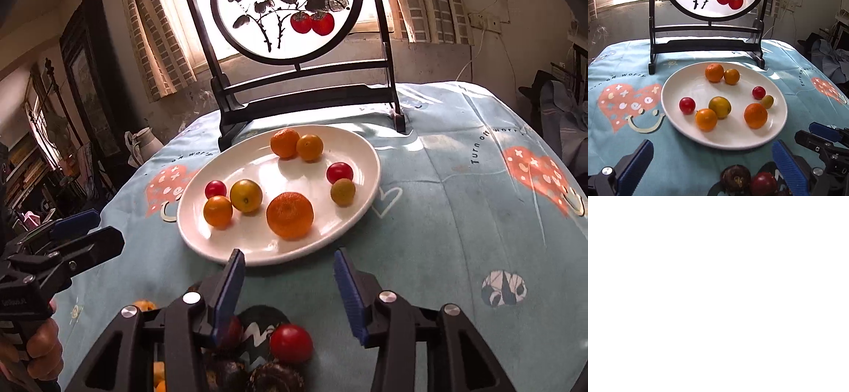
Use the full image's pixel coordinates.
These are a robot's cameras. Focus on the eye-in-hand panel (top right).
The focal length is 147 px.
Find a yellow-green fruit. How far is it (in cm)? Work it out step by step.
Position in the image: (719, 107)
Opposite edges: (712, 98), (727, 115)
Apparent size = √((727 - 712)² + (115 - 98)²) = 23 px
True size ≈ 4.1 cm
Depth = focal length × true size / apparent size = 147 × 4.1 / 23 = 26.2 cm
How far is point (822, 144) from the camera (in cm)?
12.9
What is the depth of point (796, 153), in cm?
22.5
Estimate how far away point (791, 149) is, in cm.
23.4
